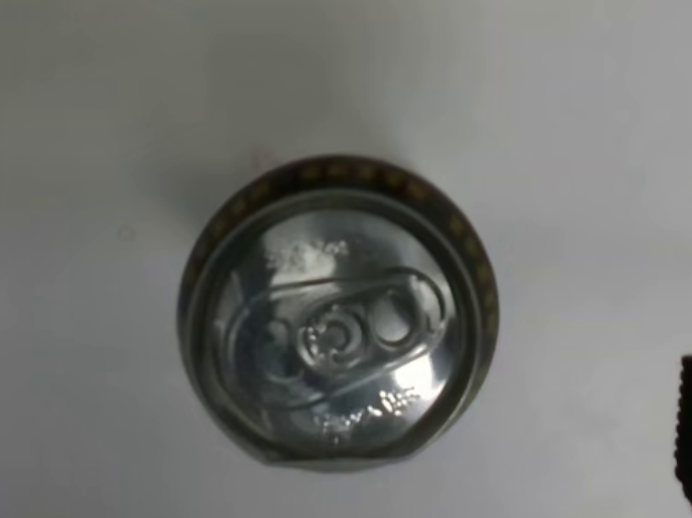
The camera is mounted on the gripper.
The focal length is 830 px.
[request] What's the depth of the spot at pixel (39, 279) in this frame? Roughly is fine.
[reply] Approx. 27 centimeters
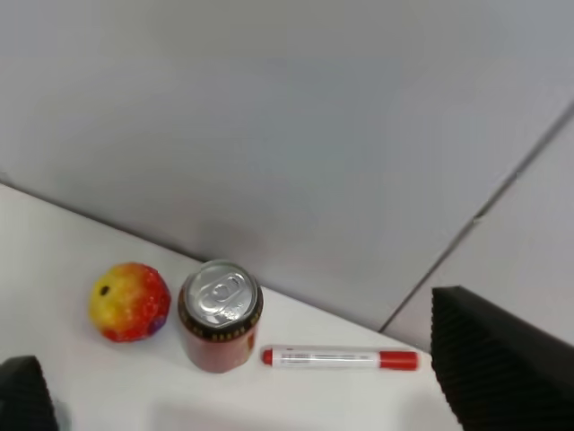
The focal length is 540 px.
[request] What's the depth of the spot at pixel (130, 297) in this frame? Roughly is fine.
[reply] Approx. 45 centimeters
